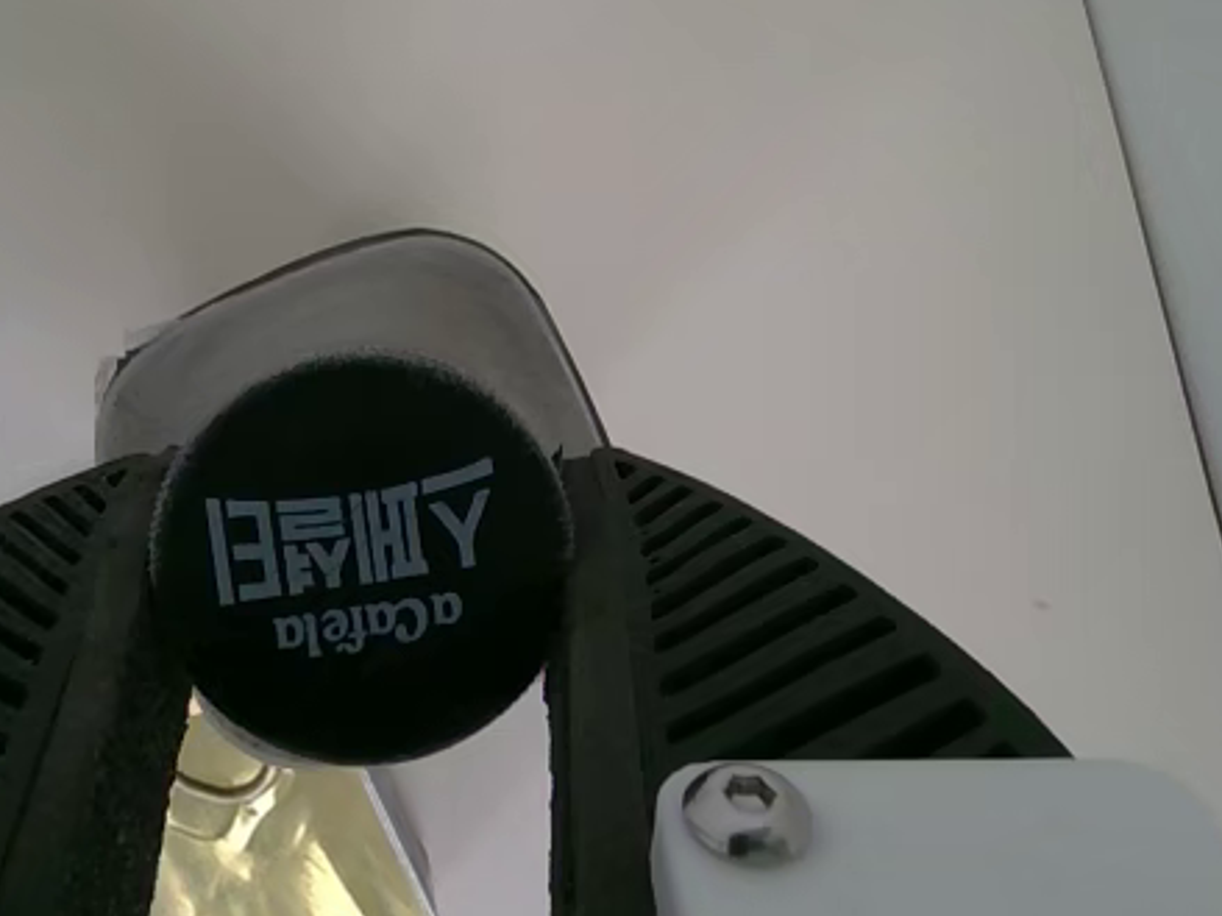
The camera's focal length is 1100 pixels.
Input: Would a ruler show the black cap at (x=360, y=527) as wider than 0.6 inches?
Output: Yes.
